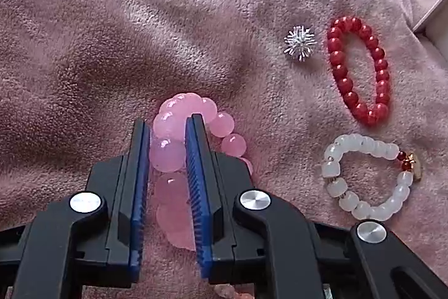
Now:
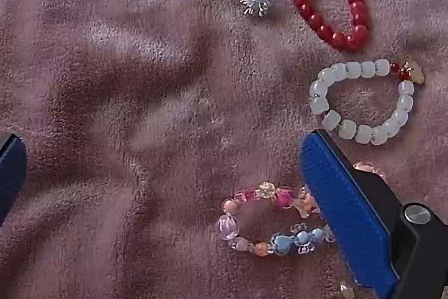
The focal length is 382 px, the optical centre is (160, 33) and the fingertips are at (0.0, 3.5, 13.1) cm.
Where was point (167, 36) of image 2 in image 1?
[206, 46]
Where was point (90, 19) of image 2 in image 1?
out of view
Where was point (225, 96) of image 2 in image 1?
[248, 130]
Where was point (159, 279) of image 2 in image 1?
out of view
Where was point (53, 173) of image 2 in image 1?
[41, 151]
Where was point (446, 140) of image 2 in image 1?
[426, 238]
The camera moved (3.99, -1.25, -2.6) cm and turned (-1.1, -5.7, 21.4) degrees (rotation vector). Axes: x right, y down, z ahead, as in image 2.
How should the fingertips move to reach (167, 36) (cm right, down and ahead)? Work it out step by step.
In image 1: (206, 46)
Lens distortion: small
With the camera's turn undone = (206, 46) rotated by (1.1, 5.7, -21.4) degrees = (245, 14)
Shift in x = 245 - 167 = 78 px
Pixels from centre = 245 - 160 = 85 px
Depth = (focal length * move right - pixels from centre * move ahead) / shift = (382 * 3.99 - 85 * (-2.6)) / 78 = (1524.18 - (-221)) / 78 = 1745.18 / 78 = 22.4 cm
Right of the camera = (x - centre x) * depth / focal length = (167 - 160) * 22.4 / 382 = 0.4 cm
Down from the camera = (y - centre y) * depth / focal length = (36 - 33) * 22.4 / 382 = 0.2 cm
From the fingertips = (right, down, depth) - fingertips = (0.4, 0.2, 22.4) - (0.0, 3.5, 13.1) = (0.4, -3.3, 9.3) cm
Between the fingers? no
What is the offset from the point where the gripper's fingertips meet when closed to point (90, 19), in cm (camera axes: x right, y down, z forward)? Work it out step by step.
In image 1: out of view, so can't triangulate
Depth by eye ≈ 22.9 cm
Right of the camera = (x - centre x) * depth / focal length = (90 - 160) * 22.9 / 382 = -4.2 cm
Down from the camera = (y - centre y) * depth / focal length = (19 - 33) * 22.9 / 382 = -0.8 cm
From the fingertips = (right, down, depth) - fingertips = (-4.2, -0.8, 22.9) - (0.0, 3.5, 13.1) = (-4.2, -4.3, 9.8) cm
Between the fingers? no
